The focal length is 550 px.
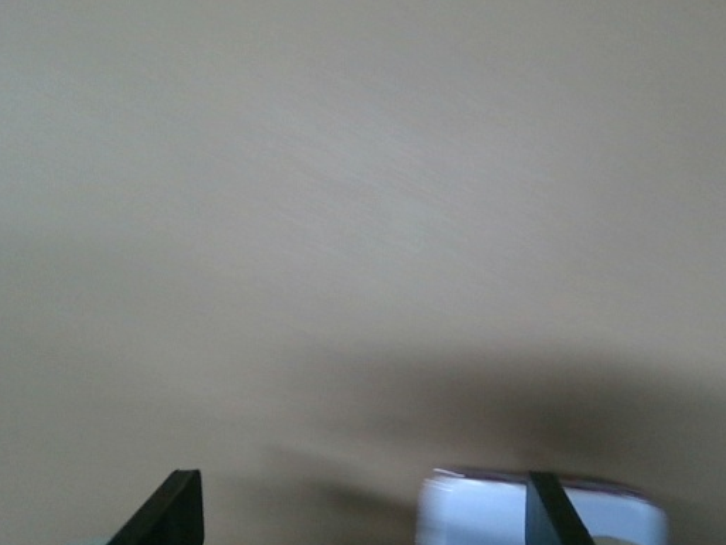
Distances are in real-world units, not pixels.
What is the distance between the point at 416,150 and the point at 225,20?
0.307 feet

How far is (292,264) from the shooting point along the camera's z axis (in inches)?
8.40

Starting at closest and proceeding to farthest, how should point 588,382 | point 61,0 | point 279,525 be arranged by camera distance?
point 588,382, point 279,525, point 61,0

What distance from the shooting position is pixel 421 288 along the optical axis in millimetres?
202

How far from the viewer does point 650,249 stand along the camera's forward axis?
18.5 centimetres

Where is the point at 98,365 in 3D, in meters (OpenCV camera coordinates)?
(-0.108, 0.038, 0.230)

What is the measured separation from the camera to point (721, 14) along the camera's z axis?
181mm

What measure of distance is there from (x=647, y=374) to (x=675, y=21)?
12.4cm

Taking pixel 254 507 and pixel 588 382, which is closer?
pixel 588 382

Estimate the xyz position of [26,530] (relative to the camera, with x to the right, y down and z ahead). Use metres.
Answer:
(-0.140, 0.107, 0.236)

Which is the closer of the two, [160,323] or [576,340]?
[576,340]

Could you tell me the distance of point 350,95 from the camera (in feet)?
0.687

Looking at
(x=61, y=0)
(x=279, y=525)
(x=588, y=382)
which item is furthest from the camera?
(x=61, y=0)

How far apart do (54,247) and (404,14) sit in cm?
17.0

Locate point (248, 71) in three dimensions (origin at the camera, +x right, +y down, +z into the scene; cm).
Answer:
(-4.5, -7.9, 21.8)

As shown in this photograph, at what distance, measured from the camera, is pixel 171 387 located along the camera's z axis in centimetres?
22.3

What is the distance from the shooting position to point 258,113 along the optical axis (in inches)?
8.54

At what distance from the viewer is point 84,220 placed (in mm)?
232

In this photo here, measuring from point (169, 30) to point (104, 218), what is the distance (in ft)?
0.264

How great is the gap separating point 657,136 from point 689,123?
0.038 feet

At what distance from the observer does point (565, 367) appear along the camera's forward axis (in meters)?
0.191

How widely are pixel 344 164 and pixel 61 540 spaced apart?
193 mm

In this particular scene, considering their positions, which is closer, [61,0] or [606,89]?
[606,89]
